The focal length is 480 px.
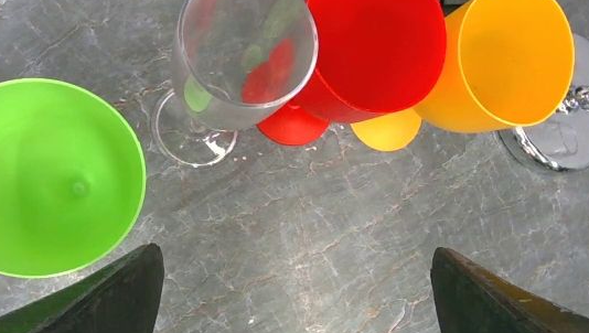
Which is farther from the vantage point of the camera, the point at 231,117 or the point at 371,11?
the point at 371,11

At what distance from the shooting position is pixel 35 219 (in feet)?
0.923

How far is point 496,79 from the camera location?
32.8 centimetres

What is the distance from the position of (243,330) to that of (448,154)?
0.243 metres

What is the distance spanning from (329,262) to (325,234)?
0.081ft

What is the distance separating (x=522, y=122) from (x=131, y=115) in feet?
0.889

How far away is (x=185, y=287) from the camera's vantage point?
36.6 centimetres

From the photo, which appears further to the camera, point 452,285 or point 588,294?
point 588,294

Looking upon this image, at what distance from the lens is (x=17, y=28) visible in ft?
1.146

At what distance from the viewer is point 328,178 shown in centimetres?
40.8

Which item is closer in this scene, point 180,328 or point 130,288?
point 130,288

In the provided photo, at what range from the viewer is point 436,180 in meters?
0.437

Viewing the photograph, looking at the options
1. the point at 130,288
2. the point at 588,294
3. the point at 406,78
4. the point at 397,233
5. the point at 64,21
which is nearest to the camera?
the point at 130,288

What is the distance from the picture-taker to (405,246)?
42.3 cm

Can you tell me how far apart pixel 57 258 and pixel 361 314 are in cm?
26.5

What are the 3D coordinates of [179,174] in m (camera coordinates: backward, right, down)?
(-0.373, -0.089, 0.007)

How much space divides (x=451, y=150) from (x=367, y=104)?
202mm

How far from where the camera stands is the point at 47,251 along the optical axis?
9.01 inches

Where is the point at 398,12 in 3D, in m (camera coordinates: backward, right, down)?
(-0.274, 0.059, -0.087)

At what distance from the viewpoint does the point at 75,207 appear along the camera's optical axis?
1.029 ft

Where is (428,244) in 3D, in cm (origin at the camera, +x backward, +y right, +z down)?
(-43.0, 12.2, 7.1)

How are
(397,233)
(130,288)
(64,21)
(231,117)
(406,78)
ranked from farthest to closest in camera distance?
(397,233)
(64,21)
(406,78)
(231,117)
(130,288)

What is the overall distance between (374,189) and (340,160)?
0.040 m
